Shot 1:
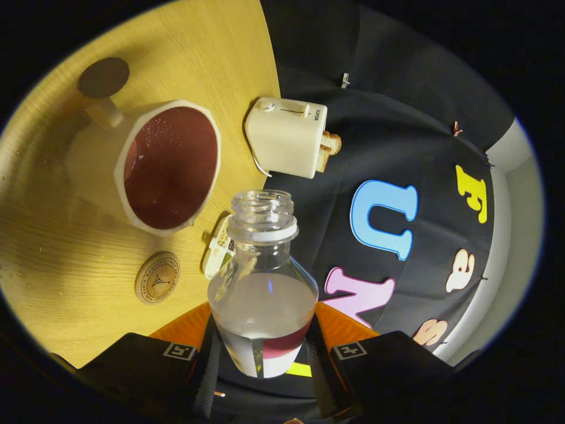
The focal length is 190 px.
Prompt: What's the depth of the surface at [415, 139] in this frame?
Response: about 72.7 cm

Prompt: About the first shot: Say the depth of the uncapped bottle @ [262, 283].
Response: about 8.3 cm

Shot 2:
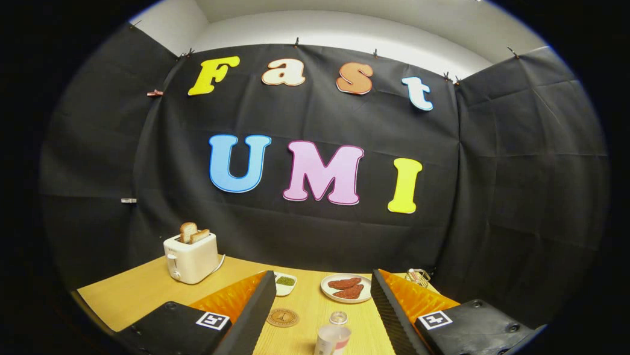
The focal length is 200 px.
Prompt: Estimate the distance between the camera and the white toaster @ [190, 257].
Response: about 49.2 cm

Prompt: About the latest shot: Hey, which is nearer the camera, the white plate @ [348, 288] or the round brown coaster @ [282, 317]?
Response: the round brown coaster

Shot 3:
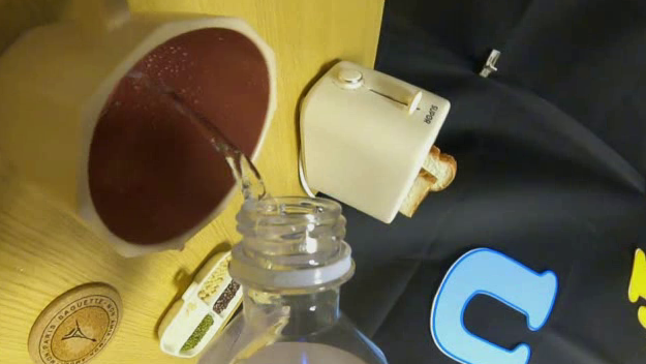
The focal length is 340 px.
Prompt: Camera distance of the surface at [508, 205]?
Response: about 74.9 cm

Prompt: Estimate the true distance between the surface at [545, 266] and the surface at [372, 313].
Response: about 45.7 cm

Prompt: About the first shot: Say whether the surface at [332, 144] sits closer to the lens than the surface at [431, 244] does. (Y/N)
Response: Y

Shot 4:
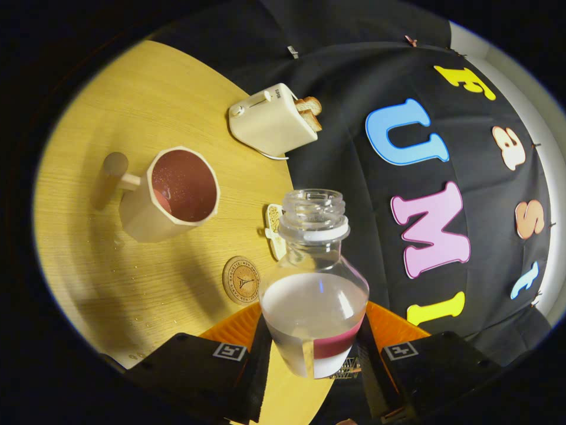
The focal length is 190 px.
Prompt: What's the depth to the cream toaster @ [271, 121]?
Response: about 37.3 cm

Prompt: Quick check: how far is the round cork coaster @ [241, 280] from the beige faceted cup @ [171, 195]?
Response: about 19.1 cm

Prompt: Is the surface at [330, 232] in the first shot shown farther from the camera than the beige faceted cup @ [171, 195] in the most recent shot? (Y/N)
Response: Y

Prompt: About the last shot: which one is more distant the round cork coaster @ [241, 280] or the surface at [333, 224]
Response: the round cork coaster @ [241, 280]

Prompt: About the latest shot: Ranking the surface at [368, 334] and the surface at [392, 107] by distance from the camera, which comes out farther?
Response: the surface at [392, 107]

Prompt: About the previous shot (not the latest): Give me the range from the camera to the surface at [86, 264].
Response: about 18.9 cm

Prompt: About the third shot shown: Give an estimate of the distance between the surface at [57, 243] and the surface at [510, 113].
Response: about 105.0 cm

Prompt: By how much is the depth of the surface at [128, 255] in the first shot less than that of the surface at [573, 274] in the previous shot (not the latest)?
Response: 49.7 cm

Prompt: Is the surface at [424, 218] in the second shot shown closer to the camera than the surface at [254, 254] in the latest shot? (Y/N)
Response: N

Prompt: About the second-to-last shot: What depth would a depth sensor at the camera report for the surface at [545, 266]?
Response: about 67.2 cm

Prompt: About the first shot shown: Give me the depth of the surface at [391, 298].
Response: about 60.0 cm

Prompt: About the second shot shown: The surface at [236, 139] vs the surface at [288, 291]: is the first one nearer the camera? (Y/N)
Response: N

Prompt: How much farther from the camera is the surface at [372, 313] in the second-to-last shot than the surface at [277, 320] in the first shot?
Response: 53.6 cm

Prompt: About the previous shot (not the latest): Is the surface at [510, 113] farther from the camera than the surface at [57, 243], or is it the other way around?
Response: the surface at [510, 113]

